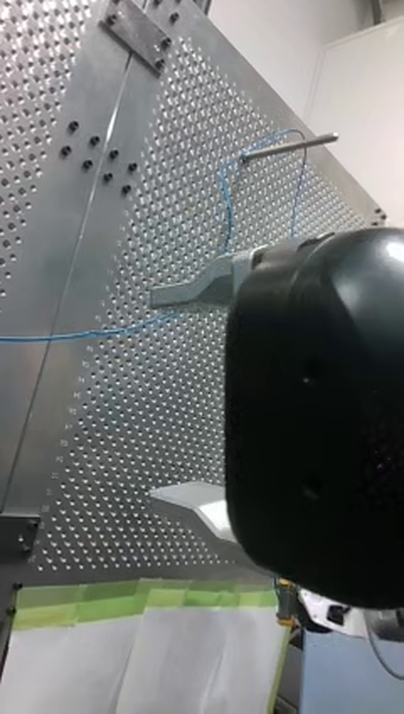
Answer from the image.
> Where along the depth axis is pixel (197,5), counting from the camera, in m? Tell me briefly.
Estimated at 0.73m.
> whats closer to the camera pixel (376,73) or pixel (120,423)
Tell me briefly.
The nearer one is pixel (120,423).
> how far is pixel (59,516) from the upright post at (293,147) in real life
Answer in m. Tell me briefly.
I get 0.59m.
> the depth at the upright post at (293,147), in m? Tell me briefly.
I'd say 0.73m.
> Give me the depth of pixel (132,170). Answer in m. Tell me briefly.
Roughly 0.65m from the viewpoint.
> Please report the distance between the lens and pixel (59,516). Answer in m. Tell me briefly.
It's about 0.63m away.
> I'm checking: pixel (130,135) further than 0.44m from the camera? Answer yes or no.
Yes.
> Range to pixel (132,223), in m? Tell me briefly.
I'd say 0.66m.
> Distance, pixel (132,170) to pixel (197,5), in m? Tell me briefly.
Just about 0.29m.
